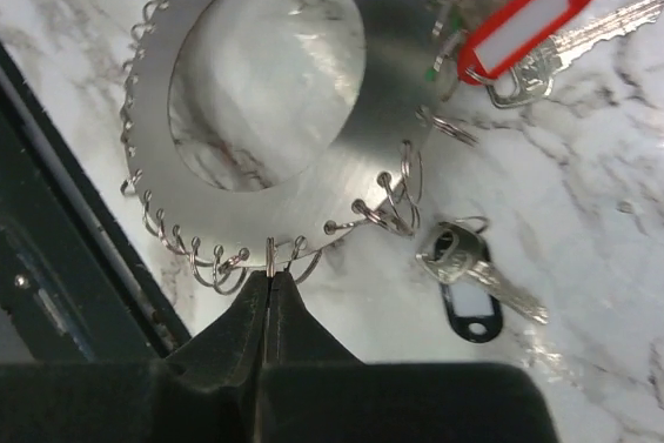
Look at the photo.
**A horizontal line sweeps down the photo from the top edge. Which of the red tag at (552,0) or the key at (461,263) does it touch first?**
the red tag

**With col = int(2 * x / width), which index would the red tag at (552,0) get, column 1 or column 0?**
column 1

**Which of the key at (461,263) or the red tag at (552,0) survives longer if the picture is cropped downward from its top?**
the key

